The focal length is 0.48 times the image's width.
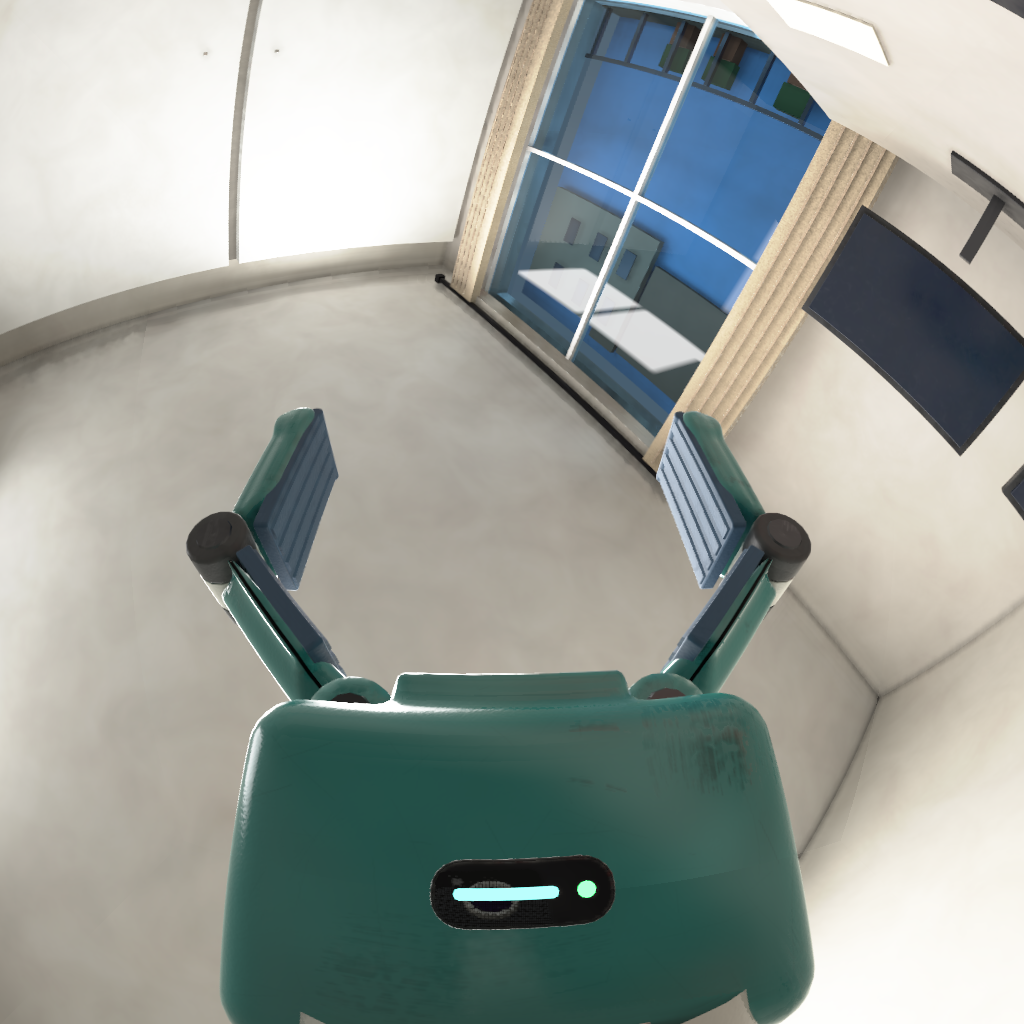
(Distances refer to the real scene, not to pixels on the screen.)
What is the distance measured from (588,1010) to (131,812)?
1709 mm

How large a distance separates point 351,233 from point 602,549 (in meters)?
2.659

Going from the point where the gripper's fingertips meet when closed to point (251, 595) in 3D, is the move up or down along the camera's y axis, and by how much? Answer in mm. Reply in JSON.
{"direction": "down", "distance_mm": 36}

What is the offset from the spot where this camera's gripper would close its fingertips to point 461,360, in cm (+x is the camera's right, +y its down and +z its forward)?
(-29.9, -88.8, 267.6)

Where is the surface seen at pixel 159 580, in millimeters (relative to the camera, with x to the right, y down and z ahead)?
(-1298, 252, 1454)

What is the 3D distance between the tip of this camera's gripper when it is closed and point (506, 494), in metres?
2.070

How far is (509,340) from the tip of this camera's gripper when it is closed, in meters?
3.087

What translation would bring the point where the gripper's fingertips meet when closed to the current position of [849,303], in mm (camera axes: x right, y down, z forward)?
(892, -529, 849)

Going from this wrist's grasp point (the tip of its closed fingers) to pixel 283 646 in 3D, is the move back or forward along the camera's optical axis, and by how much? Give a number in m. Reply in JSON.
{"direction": "back", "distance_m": 0.058}

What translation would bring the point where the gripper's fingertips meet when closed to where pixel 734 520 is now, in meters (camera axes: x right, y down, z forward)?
(0.052, 0.022, -0.036)

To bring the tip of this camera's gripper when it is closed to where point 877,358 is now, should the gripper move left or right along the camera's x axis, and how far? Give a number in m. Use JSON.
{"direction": "right", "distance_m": 0.960}

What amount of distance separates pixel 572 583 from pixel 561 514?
0.369 metres

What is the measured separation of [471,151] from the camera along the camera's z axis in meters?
2.831

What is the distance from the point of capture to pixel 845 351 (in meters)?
1.725

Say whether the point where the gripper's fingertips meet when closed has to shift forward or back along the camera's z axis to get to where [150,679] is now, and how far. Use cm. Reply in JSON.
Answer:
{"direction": "forward", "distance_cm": 109.9}

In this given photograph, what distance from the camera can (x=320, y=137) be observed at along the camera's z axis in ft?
7.065

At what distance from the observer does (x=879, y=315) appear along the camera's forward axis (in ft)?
3.055

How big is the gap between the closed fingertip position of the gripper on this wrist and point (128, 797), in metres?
1.690

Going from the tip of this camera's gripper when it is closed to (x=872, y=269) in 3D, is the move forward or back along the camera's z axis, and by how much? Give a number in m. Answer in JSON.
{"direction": "forward", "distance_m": 0.761}

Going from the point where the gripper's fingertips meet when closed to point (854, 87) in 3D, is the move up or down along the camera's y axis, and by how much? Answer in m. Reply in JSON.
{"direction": "up", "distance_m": 0.983}
